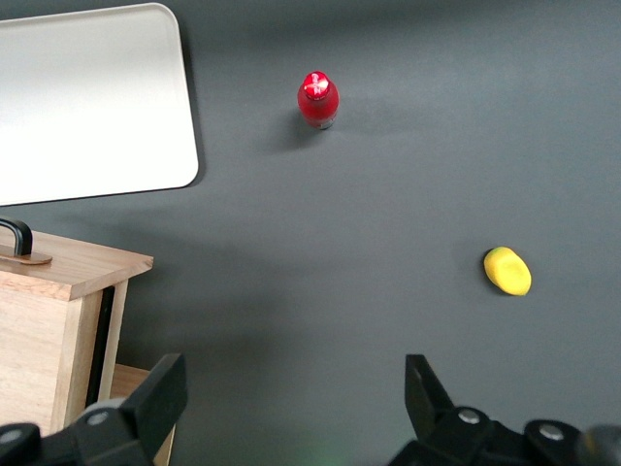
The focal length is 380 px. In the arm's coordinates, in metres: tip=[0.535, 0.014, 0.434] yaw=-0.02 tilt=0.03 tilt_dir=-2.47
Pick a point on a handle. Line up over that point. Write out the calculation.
Handle: at (22, 232)
Spot straight below the gripper: (316, 225)
Error right in the image ≈ -0.271 m
Error up in the image ≈ 0.032 m
Image right, in the arm's axes = (cos(yaw), sin(yaw)) = (cos(-0.02), sin(-0.02)) = (1.000, -0.020)
Image up, in the arm's axes = (-sin(yaw), cos(yaw)) = (0.020, 1.000)
Move = error right × image right + error up × image up = -0.271 × (1.000, -0.020) + 0.032 × (0.020, 1.000) = (-0.270, 0.037) m
New position = tip + move = (0.535, 0.014) + (-0.270, 0.037) = (0.265, 0.051) m
Distance to move = √((-0.270)² + 0.037²) = 0.273 m
Lined up already (within 0.02 m)? 0.273 ≥ 0.02, so no
